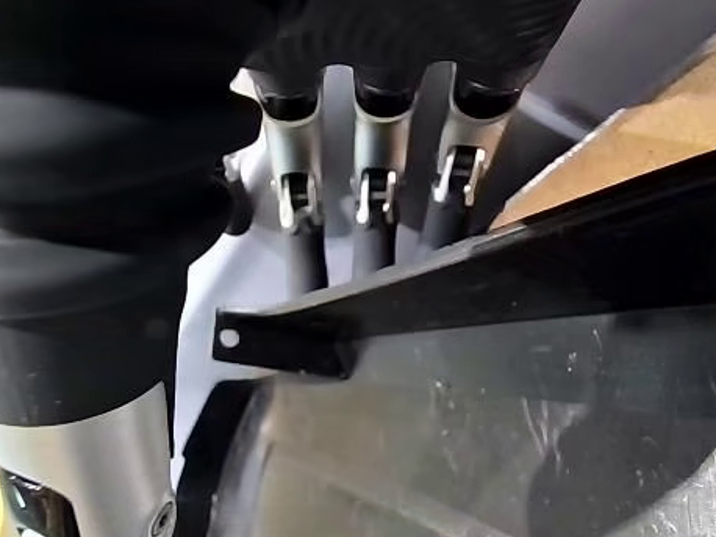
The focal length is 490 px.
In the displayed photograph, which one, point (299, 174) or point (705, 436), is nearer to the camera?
point (705, 436)

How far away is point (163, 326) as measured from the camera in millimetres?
71

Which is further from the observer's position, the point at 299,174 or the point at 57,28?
the point at 299,174

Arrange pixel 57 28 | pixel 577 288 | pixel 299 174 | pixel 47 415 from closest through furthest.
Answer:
pixel 57 28, pixel 47 415, pixel 577 288, pixel 299 174

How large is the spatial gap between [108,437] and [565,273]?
82mm

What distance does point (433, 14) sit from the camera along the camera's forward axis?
7.8cm

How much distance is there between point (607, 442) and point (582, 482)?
10 millimetres

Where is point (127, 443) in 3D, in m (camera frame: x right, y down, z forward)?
(-0.037, 0.028, 0.077)

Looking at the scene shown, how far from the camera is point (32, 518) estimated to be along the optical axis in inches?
3.03

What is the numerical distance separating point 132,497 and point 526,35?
0.339ft

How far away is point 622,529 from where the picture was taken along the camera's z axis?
9.3cm

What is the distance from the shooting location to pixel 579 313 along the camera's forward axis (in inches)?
4.15

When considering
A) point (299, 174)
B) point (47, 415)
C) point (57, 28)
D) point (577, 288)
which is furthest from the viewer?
point (299, 174)

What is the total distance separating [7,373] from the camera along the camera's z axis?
0.203 ft

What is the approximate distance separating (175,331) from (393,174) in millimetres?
99

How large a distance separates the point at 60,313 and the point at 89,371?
0.01 m

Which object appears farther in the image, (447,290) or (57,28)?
(447,290)

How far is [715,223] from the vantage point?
0.08 metres

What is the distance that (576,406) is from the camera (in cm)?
10.5

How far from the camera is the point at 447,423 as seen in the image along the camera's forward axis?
12.9cm

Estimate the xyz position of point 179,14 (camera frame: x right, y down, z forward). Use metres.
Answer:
(-0.017, -0.024, 0.049)

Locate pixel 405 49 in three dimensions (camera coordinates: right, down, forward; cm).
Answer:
(0.8, -3.7, 8.7)

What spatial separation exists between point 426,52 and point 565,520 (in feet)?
0.32
